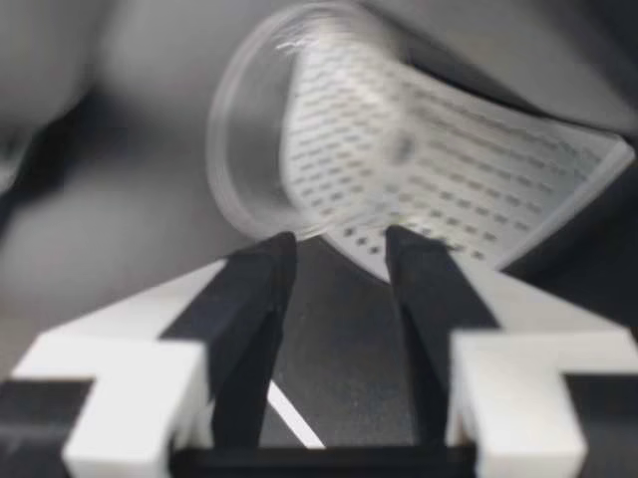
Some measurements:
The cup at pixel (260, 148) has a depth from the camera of 40 centimeters.
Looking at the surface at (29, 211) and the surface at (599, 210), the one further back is the surface at (29, 211).
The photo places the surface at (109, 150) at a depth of 52 centimeters.
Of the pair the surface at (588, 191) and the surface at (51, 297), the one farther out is the surface at (51, 297).
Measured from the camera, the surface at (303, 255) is 36 centimeters away.
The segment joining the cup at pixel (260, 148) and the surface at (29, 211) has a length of 31 centimeters.
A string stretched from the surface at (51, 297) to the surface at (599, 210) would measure 44 centimeters.
